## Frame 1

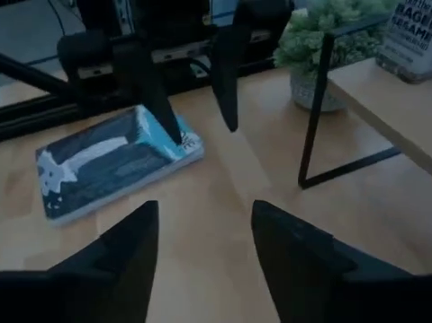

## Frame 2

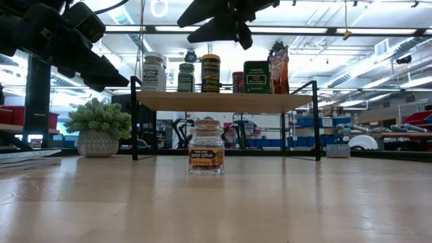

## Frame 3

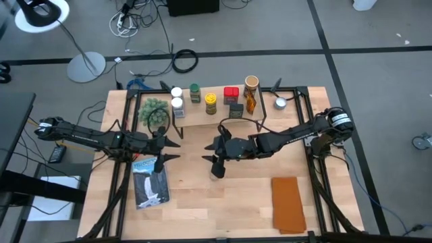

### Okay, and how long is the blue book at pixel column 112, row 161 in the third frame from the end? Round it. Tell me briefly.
I'd say 8 in.

